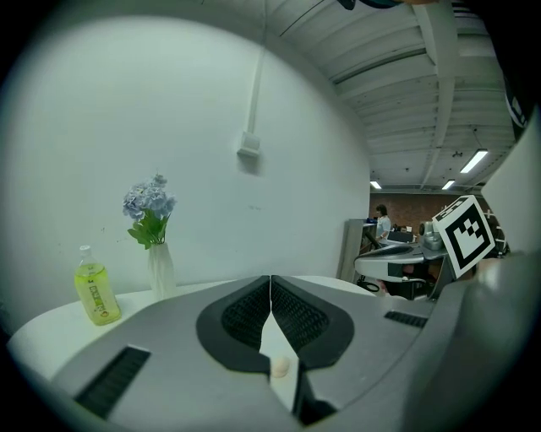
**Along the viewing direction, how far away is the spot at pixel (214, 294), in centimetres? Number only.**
6.7

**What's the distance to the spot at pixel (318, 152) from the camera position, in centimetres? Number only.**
81.3

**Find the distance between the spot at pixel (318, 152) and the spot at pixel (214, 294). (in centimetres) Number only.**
96.7

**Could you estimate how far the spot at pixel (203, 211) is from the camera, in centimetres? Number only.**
44.7

